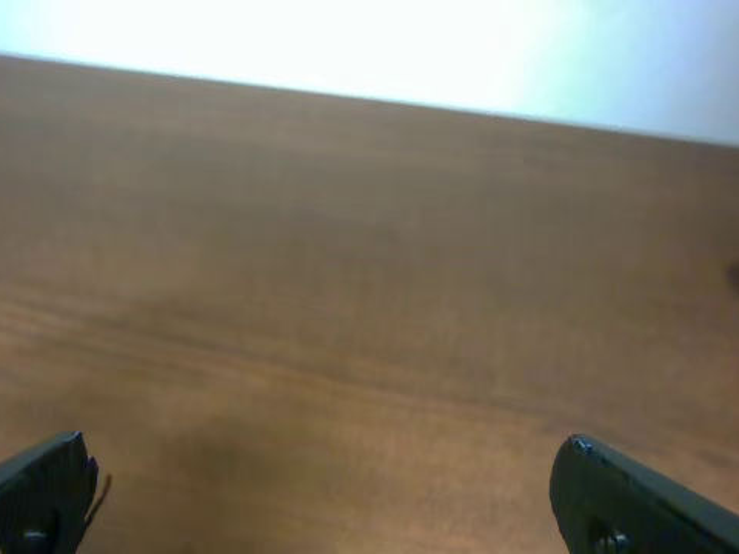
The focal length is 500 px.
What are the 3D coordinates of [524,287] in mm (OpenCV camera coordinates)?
(111, 7, 372)

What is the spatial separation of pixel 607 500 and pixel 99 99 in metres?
0.607

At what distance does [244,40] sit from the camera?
0.566 metres

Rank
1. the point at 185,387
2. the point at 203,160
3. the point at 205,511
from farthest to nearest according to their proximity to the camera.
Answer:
the point at 203,160 > the point at 185,387 > the point at 205,511

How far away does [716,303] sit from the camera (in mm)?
382

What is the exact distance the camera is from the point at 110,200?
1.289 feet

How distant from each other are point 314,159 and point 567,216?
0.761 ft

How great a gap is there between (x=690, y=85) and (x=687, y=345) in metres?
0.351

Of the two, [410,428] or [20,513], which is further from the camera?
[410,428]

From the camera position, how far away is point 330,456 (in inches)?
10.09

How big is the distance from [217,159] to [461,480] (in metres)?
0.350

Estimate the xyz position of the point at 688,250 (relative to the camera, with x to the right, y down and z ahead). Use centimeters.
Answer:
(25.9, -2.2, 43.0)

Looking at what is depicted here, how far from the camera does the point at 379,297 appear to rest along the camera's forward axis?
347mm

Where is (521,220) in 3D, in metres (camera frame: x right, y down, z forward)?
(0.127, -0.048, 0.435)

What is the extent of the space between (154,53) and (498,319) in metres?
0.516

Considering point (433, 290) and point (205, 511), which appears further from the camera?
point (433, 290)

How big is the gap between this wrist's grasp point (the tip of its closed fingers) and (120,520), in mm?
180

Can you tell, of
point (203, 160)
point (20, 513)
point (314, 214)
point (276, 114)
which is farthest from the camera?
point (276, 114)

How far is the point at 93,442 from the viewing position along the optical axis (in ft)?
0.797

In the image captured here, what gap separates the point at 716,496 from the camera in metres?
0.270

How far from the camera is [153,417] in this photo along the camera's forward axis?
25.8 cm

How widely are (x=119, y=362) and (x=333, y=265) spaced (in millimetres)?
158

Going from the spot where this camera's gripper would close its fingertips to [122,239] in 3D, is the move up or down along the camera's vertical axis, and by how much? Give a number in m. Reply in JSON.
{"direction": "up", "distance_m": 0.063}

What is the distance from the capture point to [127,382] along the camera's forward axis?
27.1 cm

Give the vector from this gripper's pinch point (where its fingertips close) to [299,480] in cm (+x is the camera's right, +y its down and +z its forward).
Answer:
(-2.5, 6.6, 15.0)

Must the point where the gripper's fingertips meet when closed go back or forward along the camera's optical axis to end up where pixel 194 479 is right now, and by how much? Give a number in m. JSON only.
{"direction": "forward", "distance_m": 0.143}

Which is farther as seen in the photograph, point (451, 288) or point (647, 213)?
point (647, 213)
